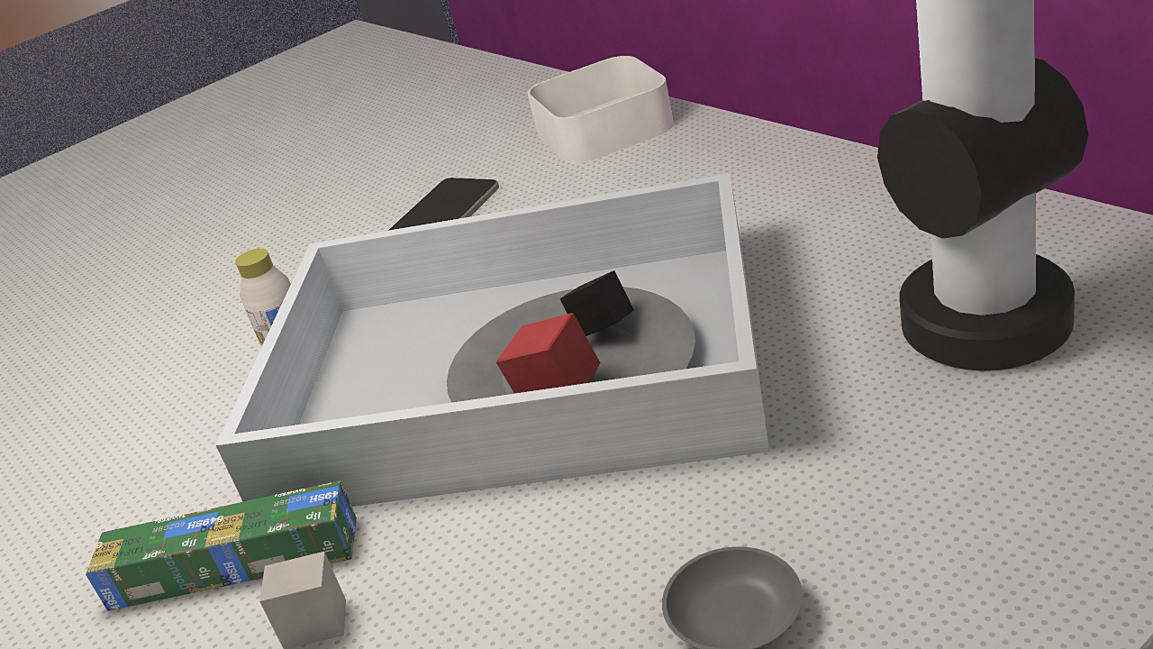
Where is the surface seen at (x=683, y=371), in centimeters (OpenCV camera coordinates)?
(7.5, 3.3, 83.7)

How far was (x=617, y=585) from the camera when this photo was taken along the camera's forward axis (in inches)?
30.86

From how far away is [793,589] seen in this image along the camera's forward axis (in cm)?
73.0

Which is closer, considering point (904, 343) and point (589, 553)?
point (589, 553)

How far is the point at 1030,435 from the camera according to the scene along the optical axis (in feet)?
2.69

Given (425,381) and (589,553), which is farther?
(425,381)

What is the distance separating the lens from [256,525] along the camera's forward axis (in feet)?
2.80

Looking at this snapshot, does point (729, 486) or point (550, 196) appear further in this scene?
point (550, 196)

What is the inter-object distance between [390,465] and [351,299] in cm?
30.6

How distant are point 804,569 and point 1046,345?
268 mm

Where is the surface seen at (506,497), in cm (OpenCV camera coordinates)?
(-5.2, 12.7, 88.2)

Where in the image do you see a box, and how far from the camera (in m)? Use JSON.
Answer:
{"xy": [220, 545], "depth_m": 0.844}

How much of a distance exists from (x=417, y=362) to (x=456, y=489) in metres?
0.19

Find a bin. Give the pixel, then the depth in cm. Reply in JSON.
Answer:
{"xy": [606, 121], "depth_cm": 131.6}

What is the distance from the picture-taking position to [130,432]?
1065 millimetres

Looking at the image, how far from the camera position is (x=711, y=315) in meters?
1.02

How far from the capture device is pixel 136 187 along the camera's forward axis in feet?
5.09

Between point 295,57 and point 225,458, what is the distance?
1.12m

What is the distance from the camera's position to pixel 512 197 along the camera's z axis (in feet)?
4.25
